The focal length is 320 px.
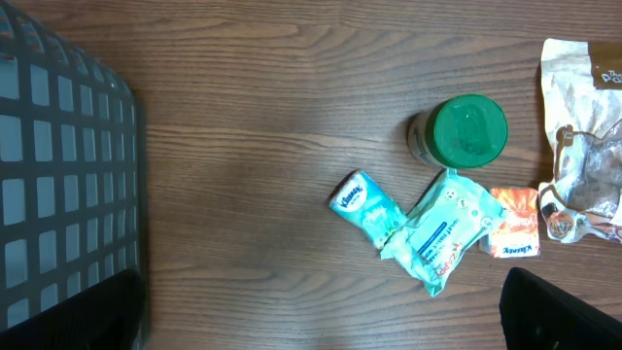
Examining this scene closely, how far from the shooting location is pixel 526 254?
1.086 ft

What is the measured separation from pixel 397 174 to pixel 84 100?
30.4cm

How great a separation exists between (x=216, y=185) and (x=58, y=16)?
26.9 cm

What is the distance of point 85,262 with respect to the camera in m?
0.243

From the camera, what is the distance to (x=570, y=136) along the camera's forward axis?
33.5 centimetres

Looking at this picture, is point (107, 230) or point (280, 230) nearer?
point (107, 230)

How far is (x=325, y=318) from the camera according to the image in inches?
14.63

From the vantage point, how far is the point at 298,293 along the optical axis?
1.218 ft

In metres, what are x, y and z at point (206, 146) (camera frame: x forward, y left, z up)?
(0.366, 0.122, 0.034)

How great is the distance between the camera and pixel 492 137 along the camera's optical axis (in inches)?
10.74

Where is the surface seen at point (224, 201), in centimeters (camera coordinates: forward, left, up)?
(36.9, 10.2, -3.0)

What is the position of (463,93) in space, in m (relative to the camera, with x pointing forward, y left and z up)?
(0.353, -0.170, 0.092)

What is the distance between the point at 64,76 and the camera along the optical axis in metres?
0.222

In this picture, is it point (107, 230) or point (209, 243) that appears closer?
point (107, 230)

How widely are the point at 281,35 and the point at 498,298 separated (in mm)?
393

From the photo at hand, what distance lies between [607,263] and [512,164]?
15.8cm

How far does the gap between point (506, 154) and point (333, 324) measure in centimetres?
27.9

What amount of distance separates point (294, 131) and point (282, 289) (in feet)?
0.606

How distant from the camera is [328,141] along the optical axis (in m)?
0.361

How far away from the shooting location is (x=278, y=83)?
14.16 inches

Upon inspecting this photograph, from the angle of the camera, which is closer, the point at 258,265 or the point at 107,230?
the point at 107,230
